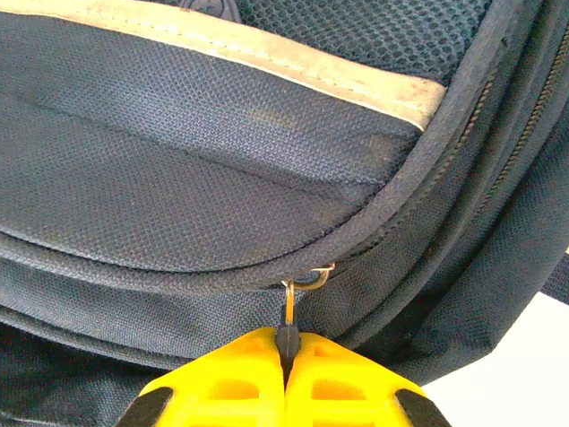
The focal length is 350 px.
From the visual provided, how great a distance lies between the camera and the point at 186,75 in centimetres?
7.5

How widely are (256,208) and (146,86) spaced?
0.037m

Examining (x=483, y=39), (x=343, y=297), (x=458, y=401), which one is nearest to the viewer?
(x=483, y=39)

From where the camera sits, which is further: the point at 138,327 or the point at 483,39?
the point at 138,327

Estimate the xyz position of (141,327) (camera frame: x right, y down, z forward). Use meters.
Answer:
(-0.040, 0.032, 0.097)

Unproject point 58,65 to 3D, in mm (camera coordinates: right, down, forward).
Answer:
(-54, -35, 84)

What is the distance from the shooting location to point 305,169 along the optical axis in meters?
0.069

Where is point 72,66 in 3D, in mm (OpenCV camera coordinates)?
(-50, -35, 83)

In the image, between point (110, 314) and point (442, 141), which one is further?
point (110, 314)

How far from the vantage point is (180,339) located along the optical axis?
0.097 meters

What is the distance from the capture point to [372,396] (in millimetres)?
62

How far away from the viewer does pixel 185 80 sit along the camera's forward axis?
76 mm

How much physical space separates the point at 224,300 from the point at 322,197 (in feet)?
0.132

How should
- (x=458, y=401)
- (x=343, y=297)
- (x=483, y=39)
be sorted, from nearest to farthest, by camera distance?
(x=483, y=39) < (x=343, y=297) < (x=458, y=401)

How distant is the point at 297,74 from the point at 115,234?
5.0cm

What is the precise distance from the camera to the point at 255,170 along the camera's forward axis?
7.3 centimetres

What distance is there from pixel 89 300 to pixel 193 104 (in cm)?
6.3

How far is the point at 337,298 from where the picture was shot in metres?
0.092

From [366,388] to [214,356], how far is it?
0.033 metres

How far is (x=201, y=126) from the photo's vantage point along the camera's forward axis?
0.075 m

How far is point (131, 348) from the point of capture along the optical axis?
10.0 cm

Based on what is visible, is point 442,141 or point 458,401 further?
point 458,401
